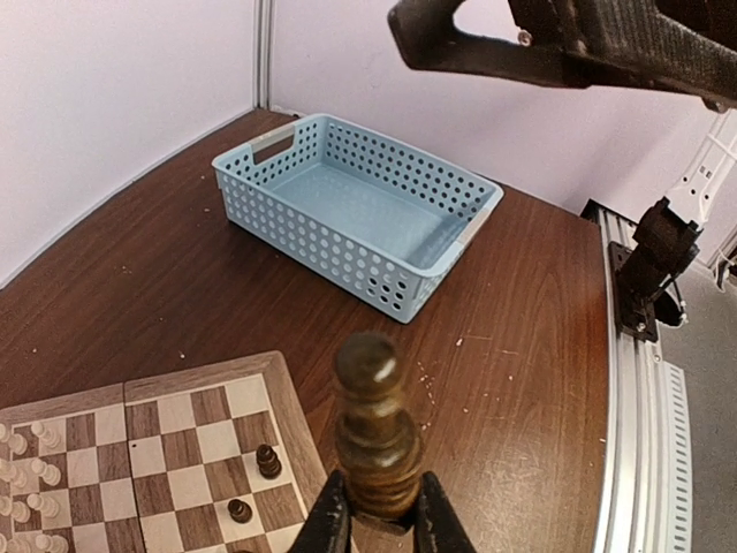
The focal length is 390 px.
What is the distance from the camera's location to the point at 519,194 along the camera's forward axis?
2.044ft

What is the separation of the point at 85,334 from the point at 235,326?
0.17 metres

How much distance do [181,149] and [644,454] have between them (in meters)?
0.80

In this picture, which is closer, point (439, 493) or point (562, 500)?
point (439, 493)

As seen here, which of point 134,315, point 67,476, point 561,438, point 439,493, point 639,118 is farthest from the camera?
point 639,118

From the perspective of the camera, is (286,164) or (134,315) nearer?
(134,315)

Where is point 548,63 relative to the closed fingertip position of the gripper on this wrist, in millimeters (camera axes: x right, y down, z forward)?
(50, -120, 3)

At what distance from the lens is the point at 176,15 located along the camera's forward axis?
454mm

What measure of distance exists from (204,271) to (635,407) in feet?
1.66

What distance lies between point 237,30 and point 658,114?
0.77m

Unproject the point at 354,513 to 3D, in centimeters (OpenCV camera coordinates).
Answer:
(-0.6, 5.3, 8.2)

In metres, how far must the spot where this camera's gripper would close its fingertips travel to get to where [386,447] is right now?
0.04

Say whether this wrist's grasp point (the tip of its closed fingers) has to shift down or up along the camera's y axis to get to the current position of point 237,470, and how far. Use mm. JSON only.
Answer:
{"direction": "down", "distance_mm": 79}

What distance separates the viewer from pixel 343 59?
65.4 centimetres

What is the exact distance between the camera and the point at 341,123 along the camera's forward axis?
526mm

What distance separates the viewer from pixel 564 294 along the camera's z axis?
464 millimetres

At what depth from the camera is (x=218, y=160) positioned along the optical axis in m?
0.41

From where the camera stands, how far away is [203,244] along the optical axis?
430 mm

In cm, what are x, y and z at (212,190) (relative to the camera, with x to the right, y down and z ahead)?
(-23.7, -13.8, 50.5)

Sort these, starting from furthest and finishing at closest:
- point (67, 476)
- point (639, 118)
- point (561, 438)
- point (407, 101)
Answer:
point (407, 101) → point (639, 118) → point (561, 438) → point (67, 476)

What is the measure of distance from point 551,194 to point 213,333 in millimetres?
624

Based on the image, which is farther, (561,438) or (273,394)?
(561,438)

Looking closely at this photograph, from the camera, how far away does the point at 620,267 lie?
20.02 inches

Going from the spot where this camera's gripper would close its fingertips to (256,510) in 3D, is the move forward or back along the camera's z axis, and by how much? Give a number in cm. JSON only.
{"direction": "forward", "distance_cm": 13.7}

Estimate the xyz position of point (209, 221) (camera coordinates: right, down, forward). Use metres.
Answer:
(-0.217, -0.084, 0.459)

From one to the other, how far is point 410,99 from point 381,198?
0.870ft

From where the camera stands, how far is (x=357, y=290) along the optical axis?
0.40 metres
